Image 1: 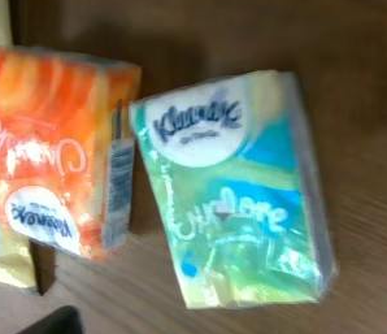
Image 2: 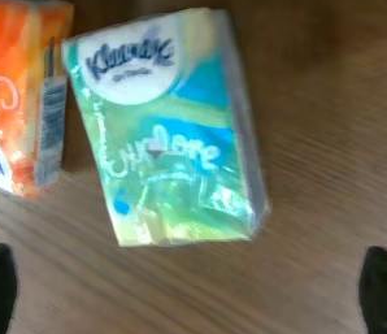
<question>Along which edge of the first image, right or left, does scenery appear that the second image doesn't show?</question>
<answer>left</answer>
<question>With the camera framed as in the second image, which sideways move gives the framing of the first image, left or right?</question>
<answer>left</answer>
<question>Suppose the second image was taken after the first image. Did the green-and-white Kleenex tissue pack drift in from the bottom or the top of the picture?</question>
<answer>the bottom</answer>
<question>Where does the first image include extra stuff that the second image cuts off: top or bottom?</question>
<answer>top</answer>
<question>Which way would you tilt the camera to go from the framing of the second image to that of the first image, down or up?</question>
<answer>up</answer>
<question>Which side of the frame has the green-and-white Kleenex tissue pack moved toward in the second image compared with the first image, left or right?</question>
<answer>left</answer>
